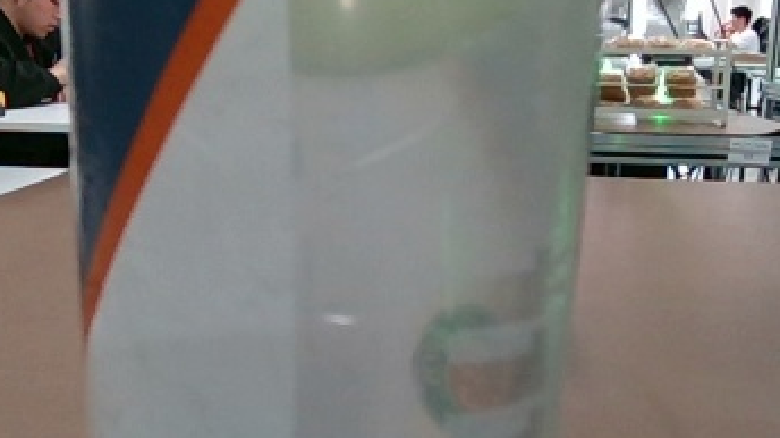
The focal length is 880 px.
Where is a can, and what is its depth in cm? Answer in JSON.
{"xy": [334, 234], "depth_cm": 8.4}
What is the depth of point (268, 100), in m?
0.08
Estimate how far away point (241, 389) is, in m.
0.09
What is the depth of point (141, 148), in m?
0.09
